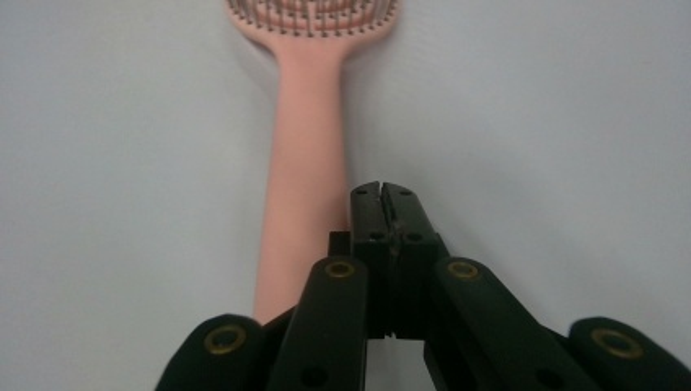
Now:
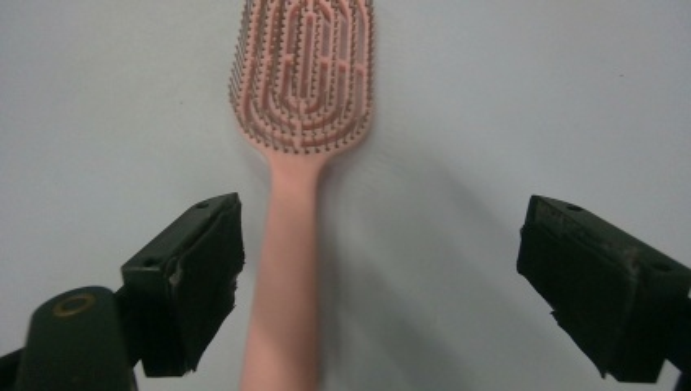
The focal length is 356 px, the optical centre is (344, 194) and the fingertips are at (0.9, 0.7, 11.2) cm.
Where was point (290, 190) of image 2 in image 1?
[306, 75]
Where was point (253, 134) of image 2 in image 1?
[252, 19]
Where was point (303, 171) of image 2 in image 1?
[321, 57]
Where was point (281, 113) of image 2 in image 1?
out of view
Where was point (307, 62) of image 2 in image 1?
out of view
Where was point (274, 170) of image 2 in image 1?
[283, 57]
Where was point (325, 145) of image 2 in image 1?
[346, 29]
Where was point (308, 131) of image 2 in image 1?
[324, 13]
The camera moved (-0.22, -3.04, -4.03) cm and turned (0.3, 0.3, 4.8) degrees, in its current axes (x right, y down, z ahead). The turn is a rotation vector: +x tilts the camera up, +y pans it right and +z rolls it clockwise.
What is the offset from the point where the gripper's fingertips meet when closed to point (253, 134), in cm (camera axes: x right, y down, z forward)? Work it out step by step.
Match in image 1: (252, 19)
Lens distortion: small
Corrected for the turn = (252, 19) rotated by (-0.3, -0.3, -4.8) degrees = (236, 29)
Parallax in y = 29 - 134 = -105 px
Pixels from centre = 29 - 194 = -165 px
Depth = (focal length * move down - pixels from centre * move ahead) / parallax = (356 * (-3.04) - (-165) * (-4.03)) / (-105) = (-1082.24 - 664.95) / (-105) = -1747.19 / (-105) = 16.6 cm
Right of the camera = (x - centre x) * depth / focal length = (253 - 344) * 16.6 / 356 = -4.2 cm
Down from the camera = (y - centre y) * depth / focal length = (134 - 194) * 16.6 / 356 = -2.8 cm
Offset = (right, down, depth) - fingertips = (-4.2, -2.8, 16.6) - (0.9, 0.7, 11.2) = (-5.1, -3.5, 5.4) cm
Between the fingers? no
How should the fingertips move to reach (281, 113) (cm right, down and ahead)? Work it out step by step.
Match in image 1: out of view, so can't triangulate
Estimated depth ≈ 17.1 cm
Right of the camera = (x - centre x) * depth / focal length = (281 - 344) * 17.1 / 356 = -3.0 cm
Down from the camera = (y - centre y) * depth / focal length = (113 - 194) * 17.1 / 356 = -3.9 cm
Offset = (right, down, depth) - fingertips = (-3.0, -3.9, 17.1) - (0.9, 0.7, 11.2) = (-3.9, -4.6, 5.9) cm
Between the fingers? no
